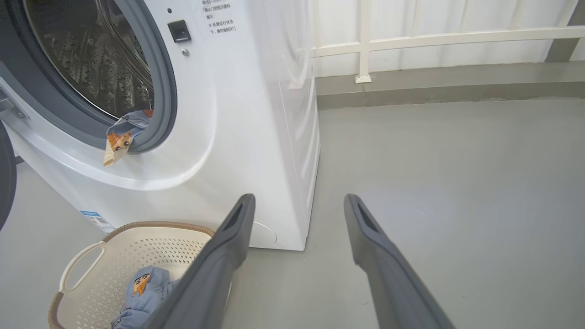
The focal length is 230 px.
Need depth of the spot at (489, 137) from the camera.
Roughly 66.8 cm
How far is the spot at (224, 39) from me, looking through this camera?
Roughly 22.3 cm
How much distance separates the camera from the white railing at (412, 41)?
Roughly 85.5 cm
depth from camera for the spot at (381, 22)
Roughly 86.0 cm
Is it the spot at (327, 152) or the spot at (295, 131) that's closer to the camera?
The spot at (295, 131)
